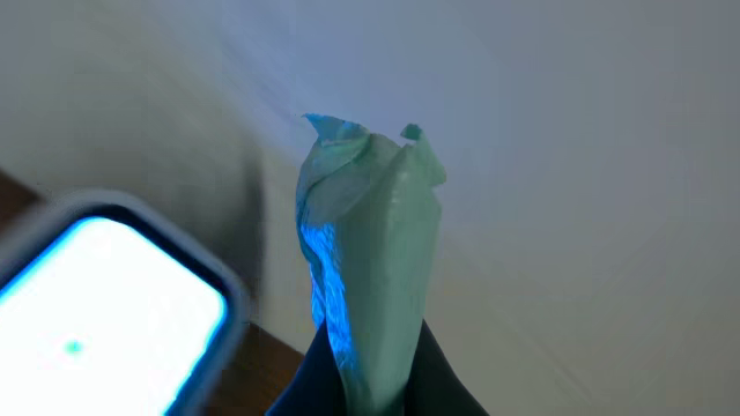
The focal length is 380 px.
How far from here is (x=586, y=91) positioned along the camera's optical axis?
157 mm

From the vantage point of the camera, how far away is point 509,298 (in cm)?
23.2

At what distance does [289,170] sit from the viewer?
17.9 centimetres

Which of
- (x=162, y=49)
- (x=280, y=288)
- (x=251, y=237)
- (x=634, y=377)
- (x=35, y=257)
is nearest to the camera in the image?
(x=35, y=257)

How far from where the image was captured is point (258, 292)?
233 mm

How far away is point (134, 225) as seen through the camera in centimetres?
14.6

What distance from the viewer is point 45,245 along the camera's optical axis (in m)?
0.124

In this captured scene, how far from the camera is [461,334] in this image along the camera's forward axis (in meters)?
0.254

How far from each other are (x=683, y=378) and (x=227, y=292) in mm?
346

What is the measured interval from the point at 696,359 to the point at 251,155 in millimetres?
341

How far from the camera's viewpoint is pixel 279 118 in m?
0.164

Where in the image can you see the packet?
[370, 231]

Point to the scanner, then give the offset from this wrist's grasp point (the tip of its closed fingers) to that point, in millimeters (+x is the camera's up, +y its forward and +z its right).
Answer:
(110, 294), offset (4, 35, -89)

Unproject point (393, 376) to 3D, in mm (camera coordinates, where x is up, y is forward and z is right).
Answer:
(-28, 63, 5)

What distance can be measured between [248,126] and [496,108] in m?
0.109

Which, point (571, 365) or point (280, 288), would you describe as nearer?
point (280, 288)

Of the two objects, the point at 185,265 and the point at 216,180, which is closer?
the point at 185,265

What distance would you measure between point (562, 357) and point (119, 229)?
288mm

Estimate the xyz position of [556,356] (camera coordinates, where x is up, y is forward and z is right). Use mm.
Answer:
(-109, 270, 138)
